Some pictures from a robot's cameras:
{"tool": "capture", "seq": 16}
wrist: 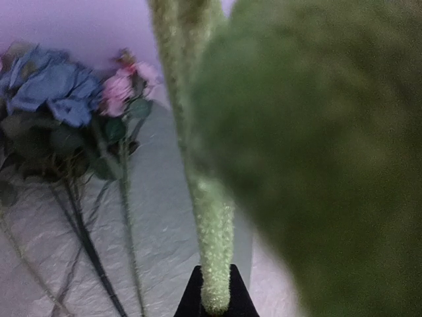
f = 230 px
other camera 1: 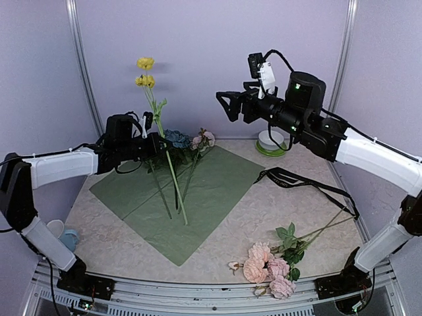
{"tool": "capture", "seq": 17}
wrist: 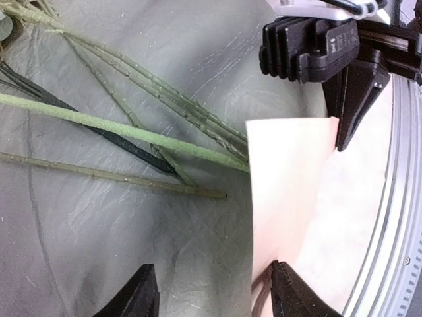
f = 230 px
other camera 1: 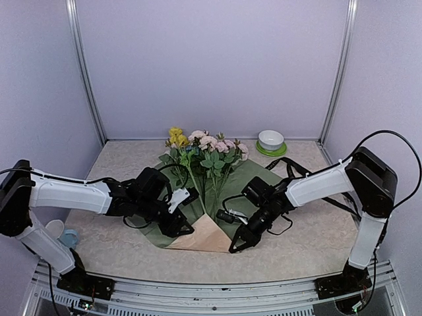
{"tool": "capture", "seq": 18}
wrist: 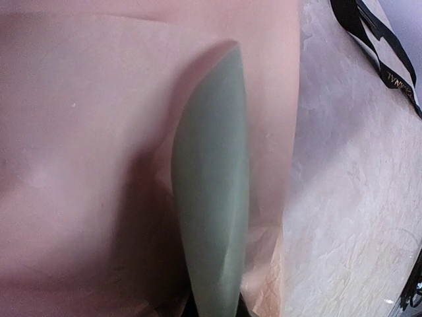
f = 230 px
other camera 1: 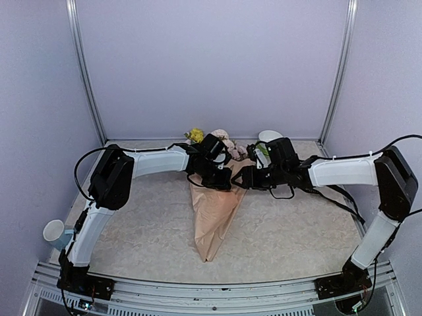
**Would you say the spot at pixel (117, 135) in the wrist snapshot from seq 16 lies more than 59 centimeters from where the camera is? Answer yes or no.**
No

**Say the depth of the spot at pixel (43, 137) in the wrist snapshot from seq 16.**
19.5 centimeters

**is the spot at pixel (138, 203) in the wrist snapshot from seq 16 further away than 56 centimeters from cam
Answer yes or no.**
No

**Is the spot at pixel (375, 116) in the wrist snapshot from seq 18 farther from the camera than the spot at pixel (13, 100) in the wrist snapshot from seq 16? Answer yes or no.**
Yes

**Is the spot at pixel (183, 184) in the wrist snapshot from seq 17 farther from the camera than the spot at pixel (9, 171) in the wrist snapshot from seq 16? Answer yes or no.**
No

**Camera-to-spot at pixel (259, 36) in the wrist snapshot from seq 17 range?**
22.1 centimeters

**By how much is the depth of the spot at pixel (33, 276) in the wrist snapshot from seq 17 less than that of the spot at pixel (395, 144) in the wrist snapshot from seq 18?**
11.1 centimeters

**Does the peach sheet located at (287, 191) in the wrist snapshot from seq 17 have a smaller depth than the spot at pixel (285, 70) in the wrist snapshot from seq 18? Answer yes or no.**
Yes

